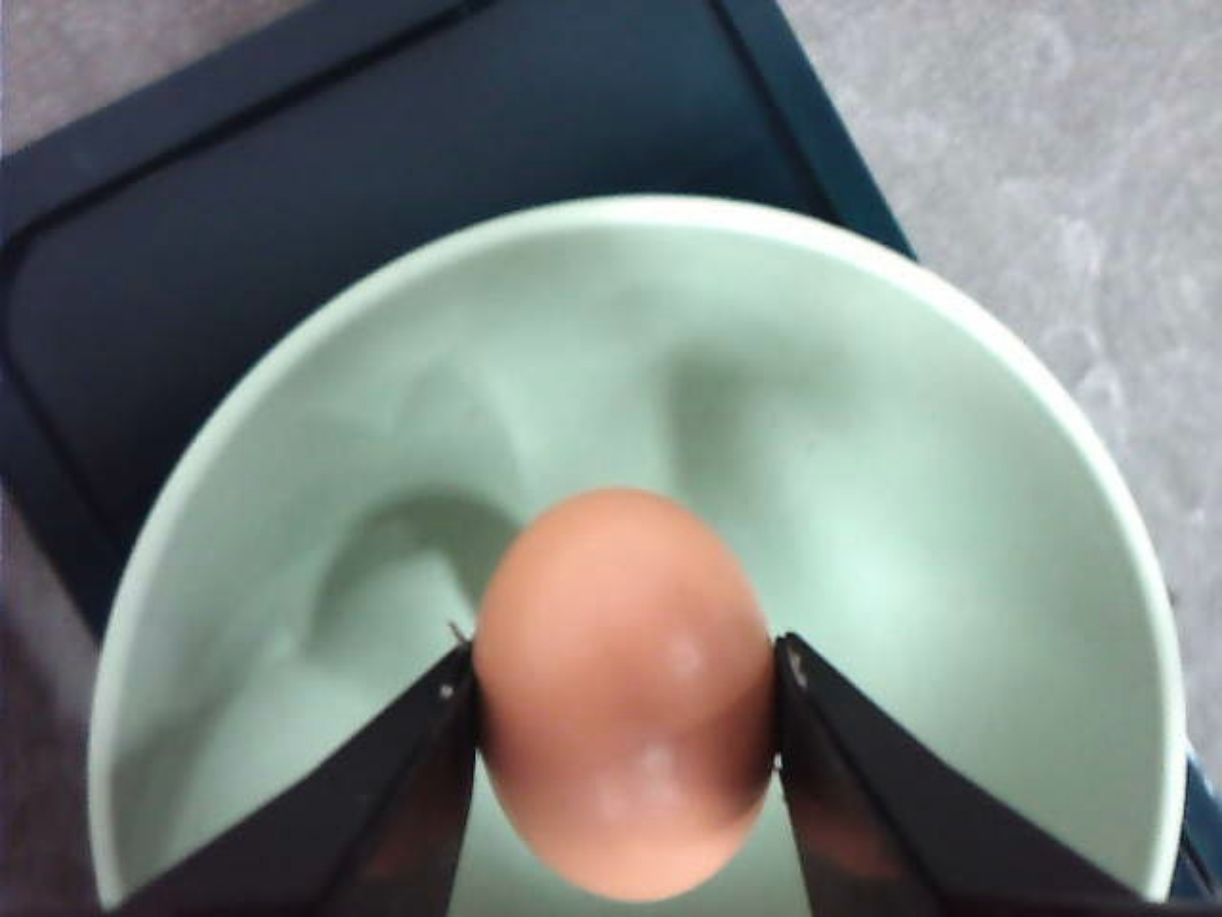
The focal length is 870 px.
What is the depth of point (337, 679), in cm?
14.5
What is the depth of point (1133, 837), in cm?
11.5
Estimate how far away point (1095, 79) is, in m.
0.183
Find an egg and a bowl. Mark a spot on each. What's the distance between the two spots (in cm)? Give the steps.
Egg: at (625, 644), depth ≈ 10.2 cm
Bowl: at (745, 362), depth ≈ 13.9 cm
Offset across the image ≈ 4.2 cm
Depth offset = 13.9 − 10.2 = 3.7 cm
Straight-line distance = √(offset across the image² + depth offset²) = √(4.2² + 3.7²) = 5.6 cm
